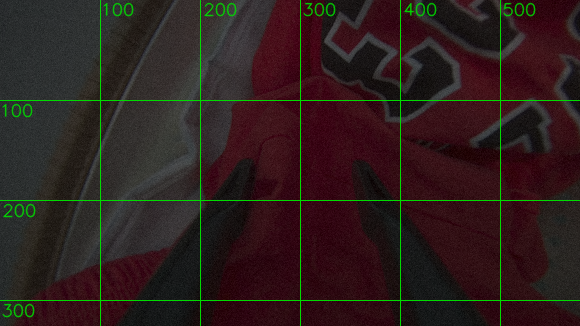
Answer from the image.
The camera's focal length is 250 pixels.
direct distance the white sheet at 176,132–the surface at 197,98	0.021 m
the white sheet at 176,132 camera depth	0.125 m
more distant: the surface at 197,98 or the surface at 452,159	The surface at 197,98
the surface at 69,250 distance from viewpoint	0.093 m
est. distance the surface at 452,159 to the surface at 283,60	0.098 m
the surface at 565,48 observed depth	0.085 m
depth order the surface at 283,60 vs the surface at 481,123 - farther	The surface at 283,60
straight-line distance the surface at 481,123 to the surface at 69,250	0.168 m
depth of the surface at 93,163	0.095 m
